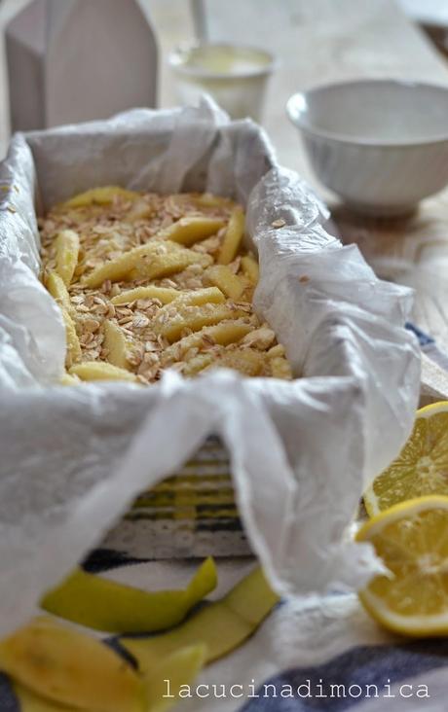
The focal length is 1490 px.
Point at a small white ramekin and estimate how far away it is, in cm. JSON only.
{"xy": [222, 78], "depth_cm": 101.0}
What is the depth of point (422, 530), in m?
0.685
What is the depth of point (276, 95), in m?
1.149
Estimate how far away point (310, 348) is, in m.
0.712
